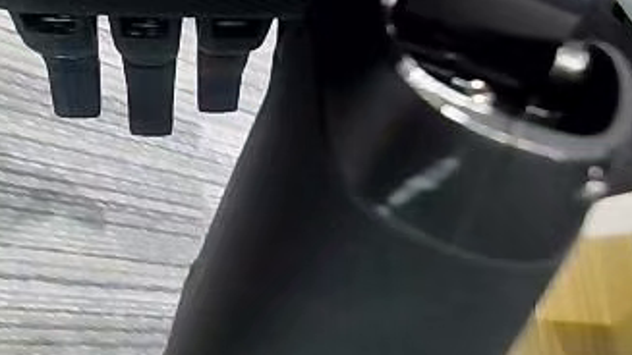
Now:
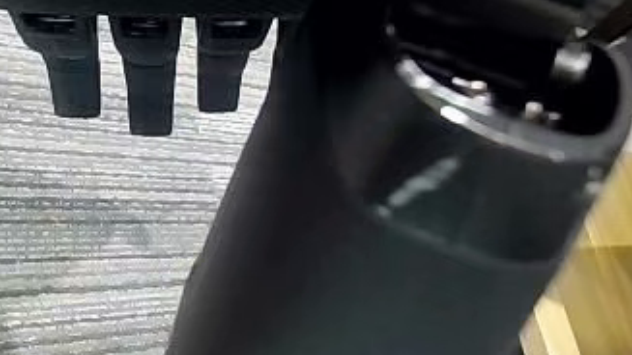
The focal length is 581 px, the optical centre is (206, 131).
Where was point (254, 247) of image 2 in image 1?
on the gripper
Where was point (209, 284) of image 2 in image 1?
on the gripper
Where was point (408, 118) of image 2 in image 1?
on the gripper
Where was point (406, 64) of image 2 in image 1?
on the gripper
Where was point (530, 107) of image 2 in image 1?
on the gripper
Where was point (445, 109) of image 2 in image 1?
on the gripper
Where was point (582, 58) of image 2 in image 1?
on the gripper
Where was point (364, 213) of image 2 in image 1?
on the gripper
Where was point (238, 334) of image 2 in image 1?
on the gripper
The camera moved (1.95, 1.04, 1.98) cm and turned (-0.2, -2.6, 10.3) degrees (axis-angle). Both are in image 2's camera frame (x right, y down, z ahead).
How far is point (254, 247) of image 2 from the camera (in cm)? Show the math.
Match in image 1: it moves with the camera, so can't triangulate
Depth by eye ≈ 6.6 cm
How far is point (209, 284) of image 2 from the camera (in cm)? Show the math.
Match in image 1: it moves with the camera, so can't triangulate
Depth by eye ≈ 7.3 cm
